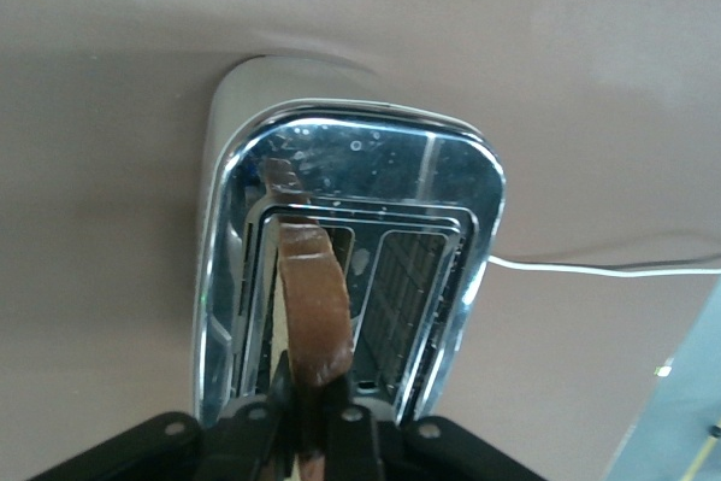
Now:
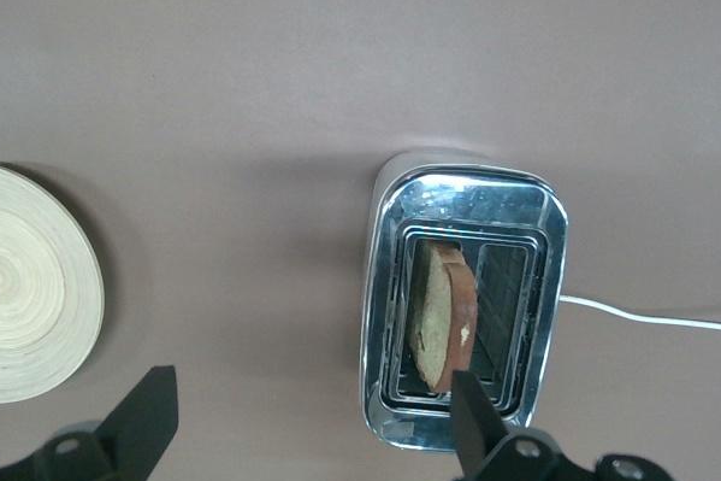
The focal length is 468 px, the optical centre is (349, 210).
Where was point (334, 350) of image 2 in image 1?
[158, 327]
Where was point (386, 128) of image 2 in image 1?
[229, 14]
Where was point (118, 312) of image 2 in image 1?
out of view
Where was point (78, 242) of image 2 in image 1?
out of view
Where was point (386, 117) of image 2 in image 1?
out of view
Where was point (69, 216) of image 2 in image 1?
out of view
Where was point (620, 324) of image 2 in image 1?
[497, 272]
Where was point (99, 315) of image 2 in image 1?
out of view
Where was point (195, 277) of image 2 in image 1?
out of view
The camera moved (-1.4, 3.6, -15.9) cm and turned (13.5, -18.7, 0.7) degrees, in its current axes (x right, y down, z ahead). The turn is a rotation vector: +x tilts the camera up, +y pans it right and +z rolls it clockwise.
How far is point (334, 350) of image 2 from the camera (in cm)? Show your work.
In image 1: (158, 327)
Lens distortion: small
Without the rotation = (158, 327) rotated by (-13.5, 18.7, -0.7) degrees = (314, 442)
Disparity in y = 442 − 350 = 92 px
Pixels from centre = 442 − 210 = 232 px
Depth = (focal length × move down − pixels from centre × move ahead) ÷ disparity = (468 × 3.6 − 232 × (-15.9)) ÷ 92 = (1684.8 − (-3688.8)) ÷ 92 = 5373.6 ÷ 92 = 58.4 cm
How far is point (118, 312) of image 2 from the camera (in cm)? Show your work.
In image 1: out of view, so can't triangulate
Depth by eye ≈ 58.6 cm
